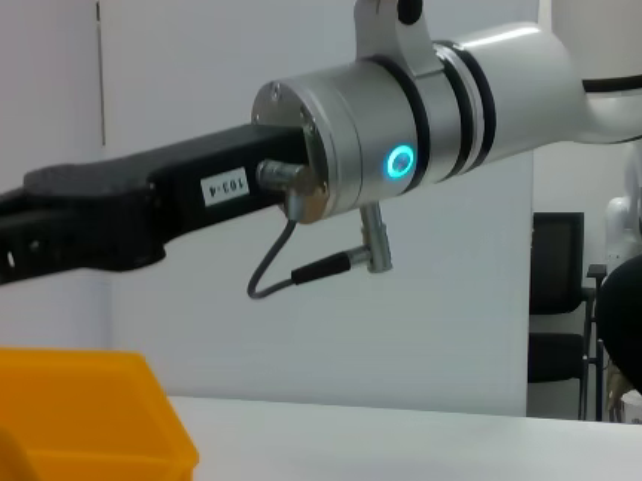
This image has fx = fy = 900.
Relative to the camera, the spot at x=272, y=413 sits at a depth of 82 cm.
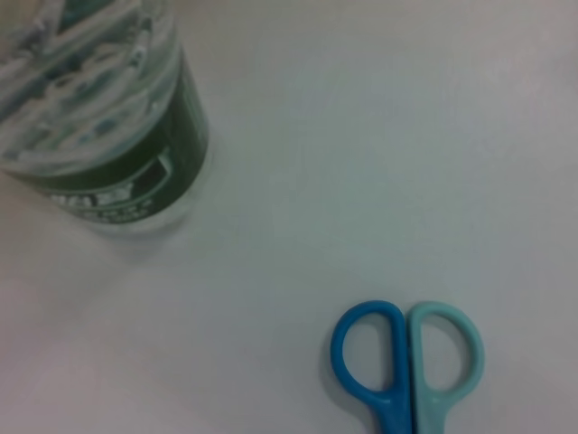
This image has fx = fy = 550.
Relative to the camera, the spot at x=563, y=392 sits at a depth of 20 cm.
